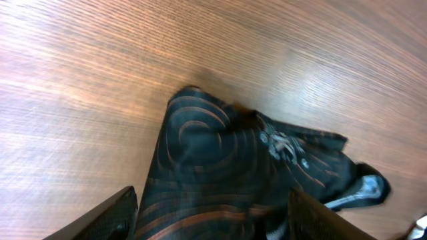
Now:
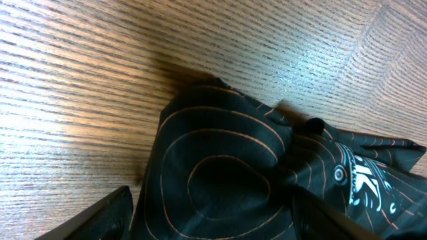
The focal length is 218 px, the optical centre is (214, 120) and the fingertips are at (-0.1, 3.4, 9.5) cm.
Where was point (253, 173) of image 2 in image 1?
[212, 131]
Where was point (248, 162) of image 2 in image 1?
[209, 125]
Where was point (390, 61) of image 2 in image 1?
[304, 80]
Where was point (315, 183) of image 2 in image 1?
[248, 139]
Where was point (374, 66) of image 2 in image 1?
[293, 82]
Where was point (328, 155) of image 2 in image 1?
[256, 126]
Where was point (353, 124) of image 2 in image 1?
[288, 118]
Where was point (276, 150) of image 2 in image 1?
[224, 121]
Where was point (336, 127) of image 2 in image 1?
[276, 119]
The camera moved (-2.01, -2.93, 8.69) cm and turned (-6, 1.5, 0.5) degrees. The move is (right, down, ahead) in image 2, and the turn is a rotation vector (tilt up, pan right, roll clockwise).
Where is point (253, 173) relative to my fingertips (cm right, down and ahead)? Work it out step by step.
In image 1: (212, 131)
Lens distortion: small
With the camera's turn undone = (212, 131) rotated by (6, -1.5, -0.5) degrees = (206, 108)
Disparity in y = 108 − 173 = -65 px
Pixels from centre = 108 − 120 = -12 px
Depth = (focal length × move down − pixels from centre × move ahead) / disparity = (218 × (-2.93) − (-12) × 8.69) / (-65) = (-638.74 − (-104.28)) / (-65) = -534.46 / (-65) = 8.2 cm
Right of the camera = (x − centre x) × depth / focal length = (253 − 214) × 8.2 / 218 = 1.5 cm
Down from the camera = (y − centre y) × depth / focal length = (173 − 120) × 8.2 / 218 = 2.0 cm
Offset = (right, down, depth) − fingertips = (1.5, 2.0, 8.2) − (-0.1, 3.4, 9.5) = (1.6, -1.4, -1.3) cm
Between the fingers? no
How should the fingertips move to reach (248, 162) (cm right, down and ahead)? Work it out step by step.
In image 1: (209, 125)
Lens distortion: small
With the camera's turn undone = (209, 125) rotated by (6, -1.5, -0.5) degrees = (203, 102)
Disparity in y = 102 − 162 = -60 px
Pixels from centre = 102 − 120 = -18 px
Depth = (focal length × move down − pixels from centre × move ahead) / disparity = (218 × (-2.93) − (-18) × 8.69) / (-60) = (-638.74 − (-156.42)) / (-60) = -482.32 / (-60) = 8.0 cm
Right of the camera = (x − centre x) × depth / focal length = (248 − 214) × 8.0 / 218 = 1.2 cm
Down from the camera = (y − centre y) × depth / focal length = (162 − 120) × 8.0 / 218 = 1.5 cm
Offset = (right, down, depth) − fingertips = (1.2, 1.5, 8.0) − (-0.1, 3.4, 9.5) = (1.3, -1.9, -1.5) cm
Between the fingers? no
